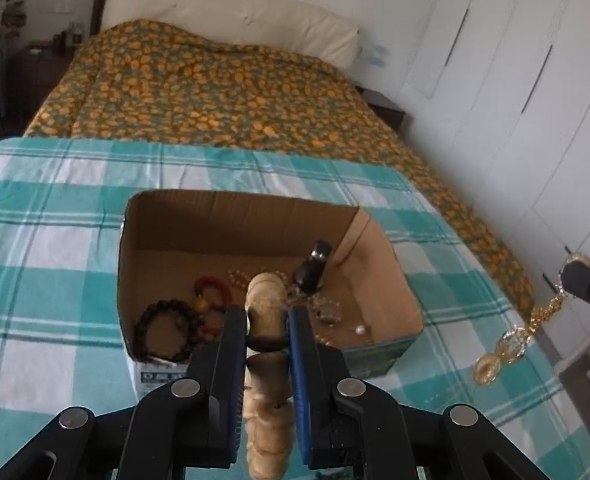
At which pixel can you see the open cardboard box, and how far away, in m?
(386,245), 0.432 m

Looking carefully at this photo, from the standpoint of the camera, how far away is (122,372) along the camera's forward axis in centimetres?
30.1

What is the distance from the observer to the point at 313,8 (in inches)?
81.17

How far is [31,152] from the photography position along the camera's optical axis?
48.8 cm

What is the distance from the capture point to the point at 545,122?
168.8 centimetres

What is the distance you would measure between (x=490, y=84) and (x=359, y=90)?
988mm

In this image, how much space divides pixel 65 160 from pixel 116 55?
4.651 ft

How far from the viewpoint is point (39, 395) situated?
0.248 meters

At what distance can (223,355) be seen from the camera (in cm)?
8.6

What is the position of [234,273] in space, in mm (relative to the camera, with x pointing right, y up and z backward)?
(-72, -41, -436)

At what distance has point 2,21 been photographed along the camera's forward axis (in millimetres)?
1261

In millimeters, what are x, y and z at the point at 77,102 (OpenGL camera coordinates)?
(-874, 554, -1223)

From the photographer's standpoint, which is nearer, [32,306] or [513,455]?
[513,455]

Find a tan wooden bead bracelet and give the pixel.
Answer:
(265, 430)

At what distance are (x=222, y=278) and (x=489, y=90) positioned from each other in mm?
2346

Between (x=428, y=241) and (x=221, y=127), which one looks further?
(x=221, y=127)

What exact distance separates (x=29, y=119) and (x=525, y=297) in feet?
9.123

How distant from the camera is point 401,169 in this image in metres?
1.582

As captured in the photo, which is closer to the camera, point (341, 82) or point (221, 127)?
point (221, 127)
